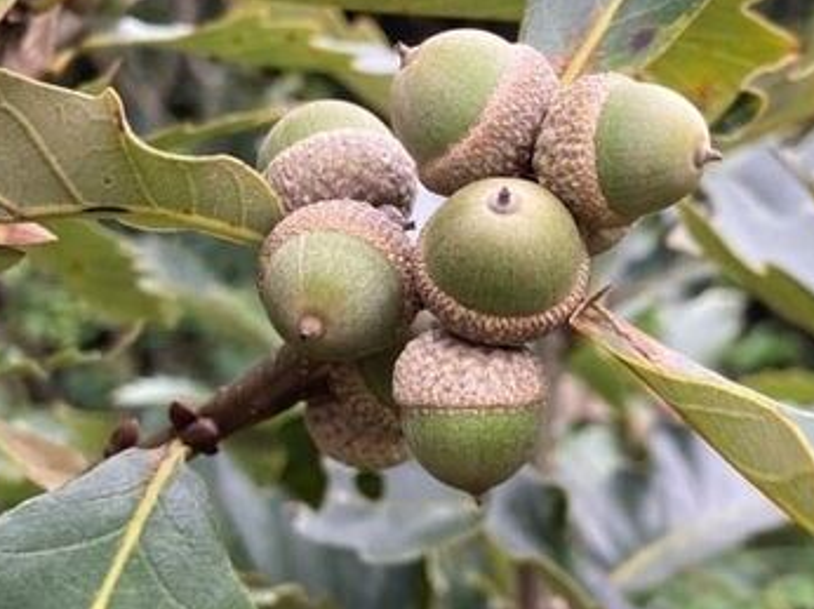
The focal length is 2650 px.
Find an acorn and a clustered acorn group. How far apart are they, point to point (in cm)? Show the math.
Acorn: at (502, 262), depth ≈ 24.2 cm
Clustered acorn group: at (466, 255), depth ≈ 24.4 cm
Gap in the image plane ≈ 0.3 cm
Depth gap = 24.4 - 24.2 = 0.2 cm
Distance = √(gap in the image plane² + depth gap²) = √(0.3² + 0.2²) = 0.4 cm
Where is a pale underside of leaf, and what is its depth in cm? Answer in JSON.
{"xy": [29, 168], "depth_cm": 25.2}
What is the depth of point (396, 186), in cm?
26.5
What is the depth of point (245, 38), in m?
0.331
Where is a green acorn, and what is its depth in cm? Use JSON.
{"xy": [619, 149], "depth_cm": 24.9}
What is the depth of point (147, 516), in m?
0.257
